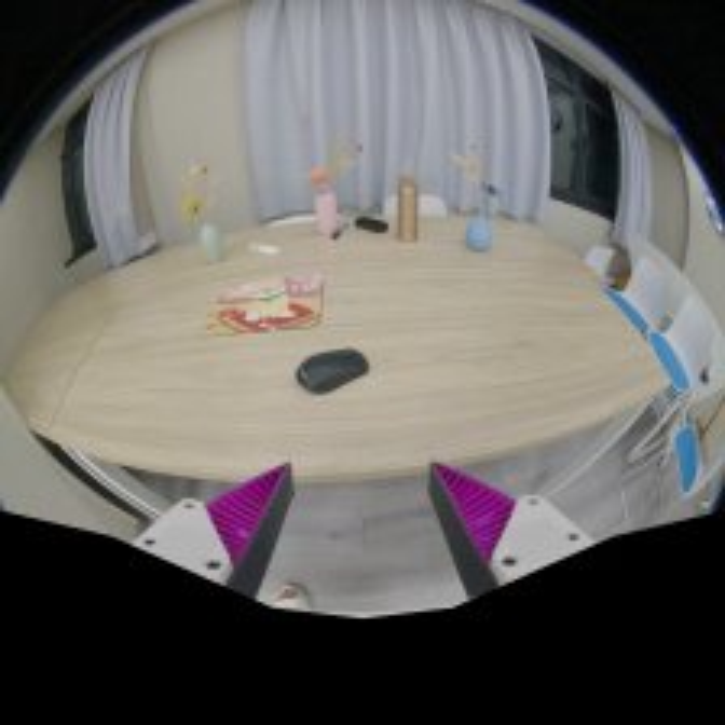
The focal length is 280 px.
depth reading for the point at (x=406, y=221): 30.2 inches.
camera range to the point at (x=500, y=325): 20.2 inches.
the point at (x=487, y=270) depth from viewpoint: 27.1 inches.
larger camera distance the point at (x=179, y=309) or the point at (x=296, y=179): The point at (x=296, y=179).
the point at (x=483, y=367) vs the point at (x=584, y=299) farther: The point at (x=584, y=299).
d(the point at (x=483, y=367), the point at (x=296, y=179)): 52.1 inches.
